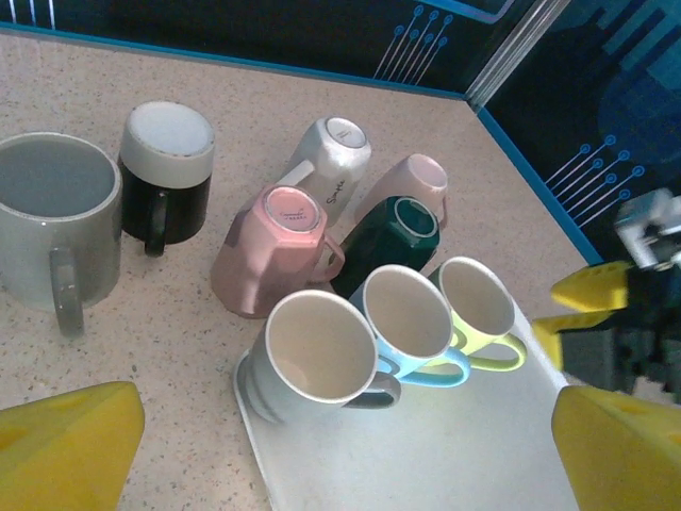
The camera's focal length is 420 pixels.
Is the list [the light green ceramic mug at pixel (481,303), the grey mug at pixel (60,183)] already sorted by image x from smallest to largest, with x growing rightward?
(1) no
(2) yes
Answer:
1
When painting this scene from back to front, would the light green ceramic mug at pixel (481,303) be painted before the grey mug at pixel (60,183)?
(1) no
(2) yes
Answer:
2
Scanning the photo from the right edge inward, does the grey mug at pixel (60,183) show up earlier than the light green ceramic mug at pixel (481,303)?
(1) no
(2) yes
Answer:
1
